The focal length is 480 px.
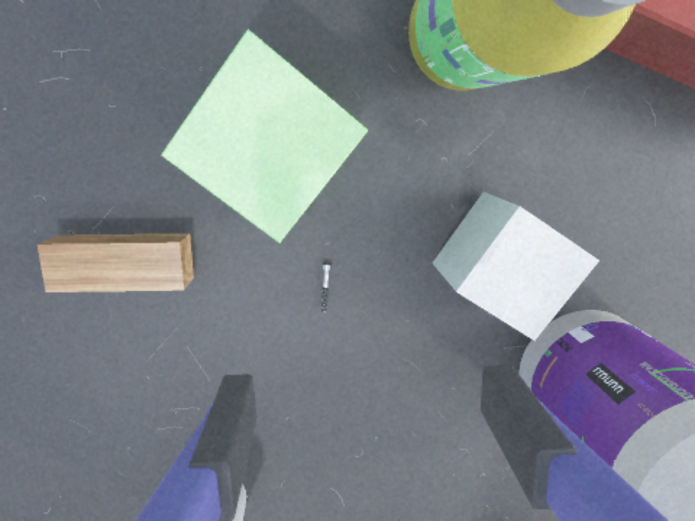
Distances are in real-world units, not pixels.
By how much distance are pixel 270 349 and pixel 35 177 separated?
0.455ft

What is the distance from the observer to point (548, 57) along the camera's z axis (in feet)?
0.448

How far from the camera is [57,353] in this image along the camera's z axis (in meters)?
0.242

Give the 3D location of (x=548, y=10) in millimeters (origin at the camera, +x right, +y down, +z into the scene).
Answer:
(50, -63, 122)

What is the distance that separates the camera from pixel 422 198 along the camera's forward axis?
23.3 cm

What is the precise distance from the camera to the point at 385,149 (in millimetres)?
225

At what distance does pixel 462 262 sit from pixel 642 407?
0.279 feet

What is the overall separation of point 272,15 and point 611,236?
0.634 ft

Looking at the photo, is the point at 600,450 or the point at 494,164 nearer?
the point at 600,450

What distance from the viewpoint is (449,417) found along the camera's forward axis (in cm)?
26.8

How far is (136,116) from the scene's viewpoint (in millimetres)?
213

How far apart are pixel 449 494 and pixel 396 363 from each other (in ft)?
0.301

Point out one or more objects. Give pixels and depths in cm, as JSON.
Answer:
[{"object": "bottle", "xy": [662, 420], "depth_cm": 17.4}, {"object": "bolt", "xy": [325, 285], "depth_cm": 23.8}, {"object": "block", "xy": [264, 138], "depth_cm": 16.9}]

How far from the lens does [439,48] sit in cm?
17.6

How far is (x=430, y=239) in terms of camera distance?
239 mm

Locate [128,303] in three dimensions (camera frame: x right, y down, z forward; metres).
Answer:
(-0.111, 0.022, 0.237)
